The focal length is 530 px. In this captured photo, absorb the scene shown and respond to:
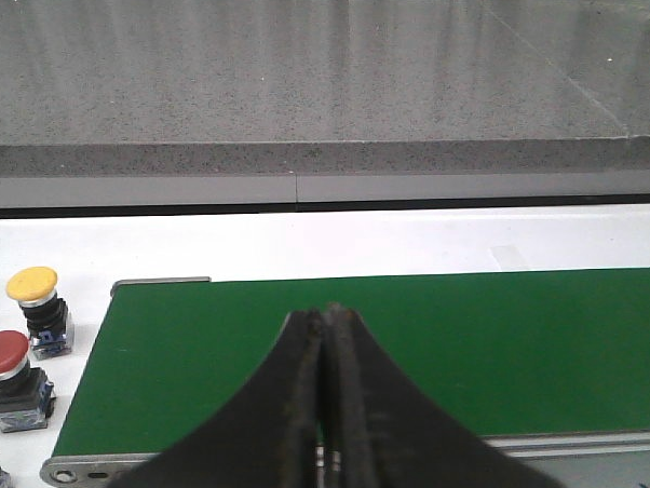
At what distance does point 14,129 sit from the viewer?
587 millimetres

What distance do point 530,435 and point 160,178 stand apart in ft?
1.489

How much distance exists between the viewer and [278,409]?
74mm

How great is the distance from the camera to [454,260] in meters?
0.573

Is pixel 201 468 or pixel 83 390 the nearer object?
pixel 201 468

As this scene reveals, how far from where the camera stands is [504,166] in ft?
2.009

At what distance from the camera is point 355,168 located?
1.976ft

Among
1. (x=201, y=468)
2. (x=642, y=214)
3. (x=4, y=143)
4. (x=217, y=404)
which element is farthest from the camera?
(x=642, y=214)

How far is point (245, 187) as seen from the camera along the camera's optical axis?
0.615m

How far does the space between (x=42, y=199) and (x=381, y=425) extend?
2.095 ft

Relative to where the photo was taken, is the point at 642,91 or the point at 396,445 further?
the point at 642,91

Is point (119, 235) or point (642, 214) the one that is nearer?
point (119, 235)

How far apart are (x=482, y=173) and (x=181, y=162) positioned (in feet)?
1.131

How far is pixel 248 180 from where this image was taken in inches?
23.98

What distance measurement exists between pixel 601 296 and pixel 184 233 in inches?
16.56

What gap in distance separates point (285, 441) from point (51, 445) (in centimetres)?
40.4

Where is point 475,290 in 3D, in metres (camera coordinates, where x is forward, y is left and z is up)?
(0.431, -0.121, -0.038)

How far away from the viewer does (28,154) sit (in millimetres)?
568

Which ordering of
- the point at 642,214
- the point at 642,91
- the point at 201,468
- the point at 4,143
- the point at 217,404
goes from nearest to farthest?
the point at 201,468, the point at 217,404, the point at 4,143, the point at 642,214, the point at 642,91

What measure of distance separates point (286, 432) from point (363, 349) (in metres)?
0.029

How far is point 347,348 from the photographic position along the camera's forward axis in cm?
9.5

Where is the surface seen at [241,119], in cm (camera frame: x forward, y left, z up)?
(61.7, 9.8, 14.7)

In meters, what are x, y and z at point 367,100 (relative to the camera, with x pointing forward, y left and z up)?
(0.668, -0.054, 0.182)
